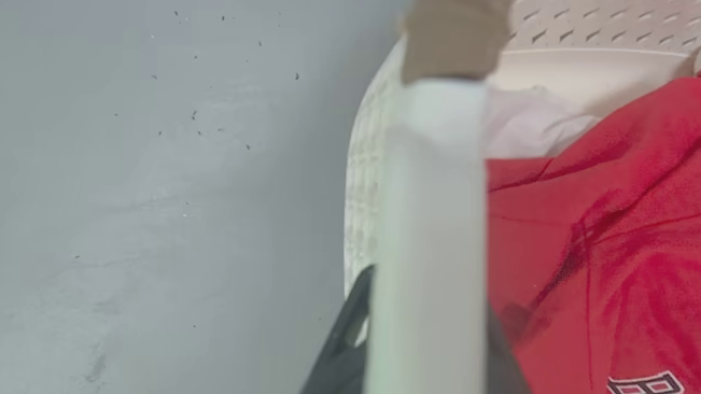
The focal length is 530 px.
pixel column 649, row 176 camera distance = 19.8 cm
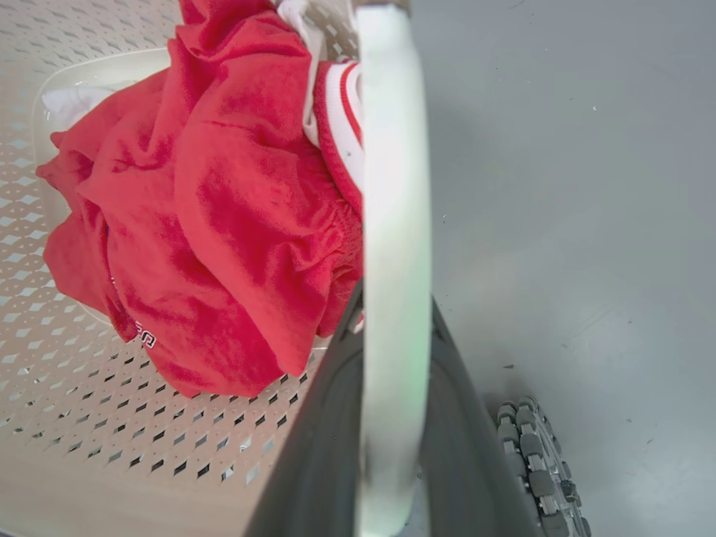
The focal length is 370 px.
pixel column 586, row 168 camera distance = 20.9 cm
